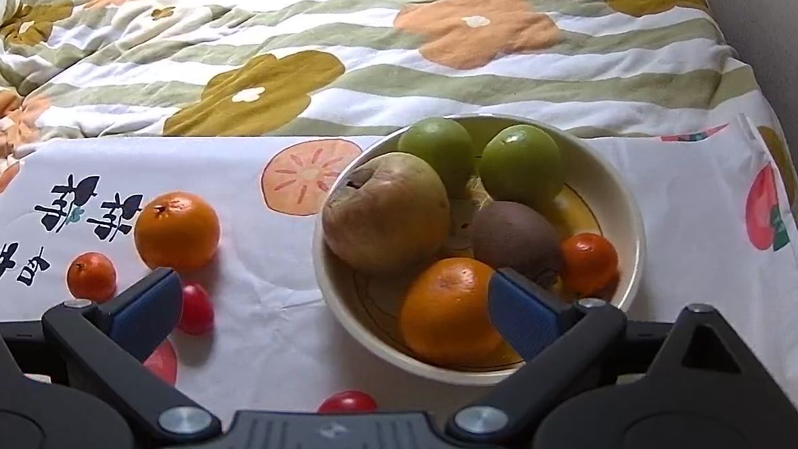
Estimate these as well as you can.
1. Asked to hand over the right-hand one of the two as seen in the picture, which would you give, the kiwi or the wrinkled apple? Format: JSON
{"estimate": "the kiwi"}
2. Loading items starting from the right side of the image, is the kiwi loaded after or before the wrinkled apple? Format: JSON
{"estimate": "before"}
